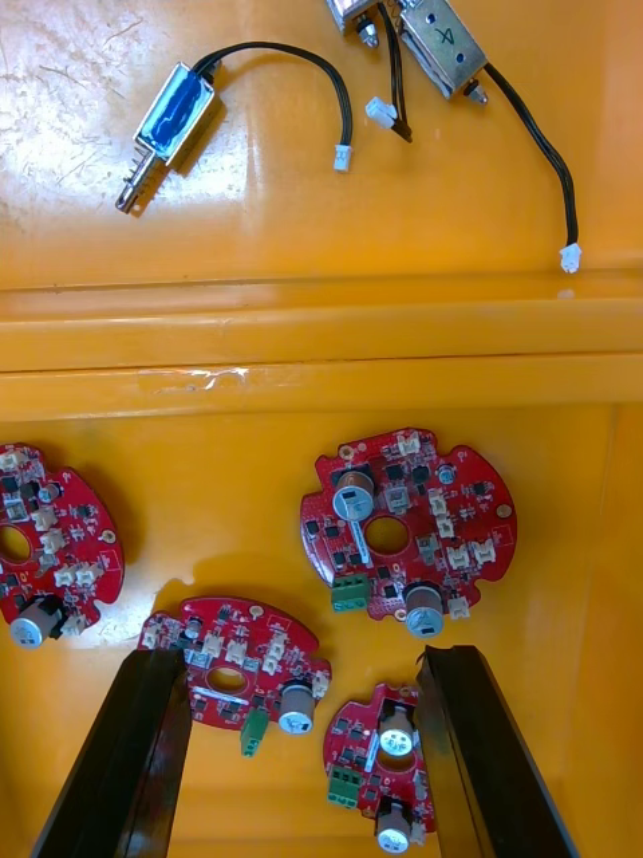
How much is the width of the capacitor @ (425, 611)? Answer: About 1.5cm
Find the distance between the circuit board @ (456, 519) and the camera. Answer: About 21.9cm
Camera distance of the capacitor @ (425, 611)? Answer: About 22.0cm
